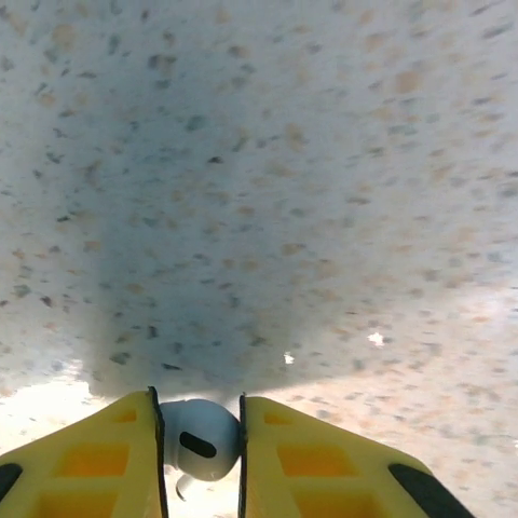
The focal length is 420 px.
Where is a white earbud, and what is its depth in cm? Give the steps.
Location: (201, 440)
Opposite edges: (198, 400), (204, 480)
Apparent size = sqrt((204 - 198)**2 + (480 - 400)**2) = 80 px
Actual size ~ 1.6 cm
Distance = focal length * actual size / apparent size = 420 * 1.6 / 80 = 8.4 cm
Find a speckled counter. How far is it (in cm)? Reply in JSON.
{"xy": [303, 162], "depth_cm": 8.6}
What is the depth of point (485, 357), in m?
0.104
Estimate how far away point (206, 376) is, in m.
0.101
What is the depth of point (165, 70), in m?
0.079
